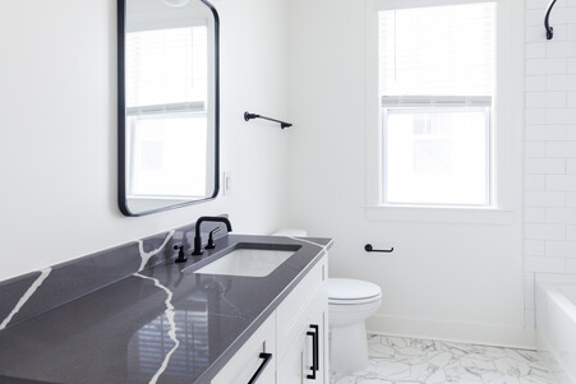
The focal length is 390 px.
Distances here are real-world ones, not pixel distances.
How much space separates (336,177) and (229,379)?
78.8 inches

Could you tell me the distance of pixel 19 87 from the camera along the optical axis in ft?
3.25

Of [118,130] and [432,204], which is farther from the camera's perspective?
[432,204]

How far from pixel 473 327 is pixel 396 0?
7.42 feet

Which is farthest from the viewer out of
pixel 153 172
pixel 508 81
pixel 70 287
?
pixel 508 81

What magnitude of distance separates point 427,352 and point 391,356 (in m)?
0.24

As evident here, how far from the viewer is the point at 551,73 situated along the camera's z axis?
2.22 metres

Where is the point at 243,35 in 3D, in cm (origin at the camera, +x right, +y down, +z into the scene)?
(-24, -86, 209)

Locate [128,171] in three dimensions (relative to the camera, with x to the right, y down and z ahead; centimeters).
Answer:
(-51, -7, 134)

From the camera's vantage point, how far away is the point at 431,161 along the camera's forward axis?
102 inches

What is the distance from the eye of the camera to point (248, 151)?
221 cm

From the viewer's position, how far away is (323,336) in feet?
5.46

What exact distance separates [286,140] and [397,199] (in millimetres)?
904

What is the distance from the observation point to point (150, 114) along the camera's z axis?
4.77ft

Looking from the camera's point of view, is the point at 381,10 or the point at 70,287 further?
the point at 381,10

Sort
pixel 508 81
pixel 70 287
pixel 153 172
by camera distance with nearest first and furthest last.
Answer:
pixel 70 287, pixel 153 172, pixel 508 81

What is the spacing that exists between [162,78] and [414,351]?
7.04 feet

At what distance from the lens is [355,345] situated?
7.38 ft

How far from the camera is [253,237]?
182 cm

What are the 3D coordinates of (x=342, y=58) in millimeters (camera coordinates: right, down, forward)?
(393, -952, 2648)

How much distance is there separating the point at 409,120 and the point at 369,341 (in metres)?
1.52

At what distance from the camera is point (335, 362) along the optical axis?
2.26 metres

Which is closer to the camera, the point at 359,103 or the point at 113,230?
the point at 113,230
